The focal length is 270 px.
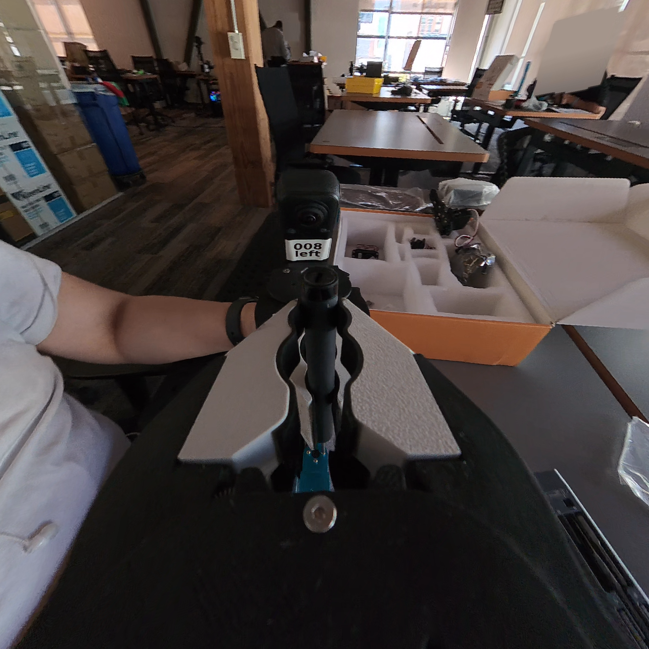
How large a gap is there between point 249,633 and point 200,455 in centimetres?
3.4

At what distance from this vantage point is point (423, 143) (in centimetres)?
125.5

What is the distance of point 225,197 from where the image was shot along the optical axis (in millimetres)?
2771

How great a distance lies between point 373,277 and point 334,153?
97.0cm

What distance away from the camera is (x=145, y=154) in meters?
3.933

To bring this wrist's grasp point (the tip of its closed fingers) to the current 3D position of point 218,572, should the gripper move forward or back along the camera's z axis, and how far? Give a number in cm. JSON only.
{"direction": "back", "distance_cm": 11.0}

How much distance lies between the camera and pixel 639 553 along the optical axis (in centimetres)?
24.8

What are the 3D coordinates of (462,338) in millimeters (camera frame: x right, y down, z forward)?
(185, 19, 365)

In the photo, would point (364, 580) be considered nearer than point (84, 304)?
Yes

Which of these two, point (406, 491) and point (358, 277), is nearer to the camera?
point (406, 491)

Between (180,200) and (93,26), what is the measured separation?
5.463 meters

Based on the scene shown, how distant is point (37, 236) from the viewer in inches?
81.54

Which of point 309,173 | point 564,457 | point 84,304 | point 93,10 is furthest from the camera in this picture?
point 93,10

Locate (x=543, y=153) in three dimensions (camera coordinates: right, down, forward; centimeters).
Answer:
(212.1, -165.5, 264.3)

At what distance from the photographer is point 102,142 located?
2.620 metres

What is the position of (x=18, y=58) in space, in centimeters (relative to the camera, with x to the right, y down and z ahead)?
(-208.7, -181.5, 185.9)

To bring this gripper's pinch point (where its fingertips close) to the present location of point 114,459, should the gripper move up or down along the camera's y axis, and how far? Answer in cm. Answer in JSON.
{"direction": "down", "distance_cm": 17.0}

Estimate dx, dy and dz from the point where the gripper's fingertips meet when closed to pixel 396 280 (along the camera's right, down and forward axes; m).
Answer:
(0.127, -0.063, 0.320)

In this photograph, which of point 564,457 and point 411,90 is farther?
point 411,90

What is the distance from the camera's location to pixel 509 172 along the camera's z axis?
8.760 feet

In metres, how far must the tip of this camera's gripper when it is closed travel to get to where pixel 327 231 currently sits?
0.087

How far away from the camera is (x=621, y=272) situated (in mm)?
422

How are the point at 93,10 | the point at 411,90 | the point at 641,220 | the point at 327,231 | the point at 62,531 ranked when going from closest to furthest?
1. the point at 327,231
2. the point at 62,531
3. the point at 641,220
4. the point at 411,90
5. the point at 93,10

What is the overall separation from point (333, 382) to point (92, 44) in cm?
825.3

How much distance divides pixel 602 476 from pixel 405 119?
212.6 centimetres

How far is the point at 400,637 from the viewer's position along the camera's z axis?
0.038 metres
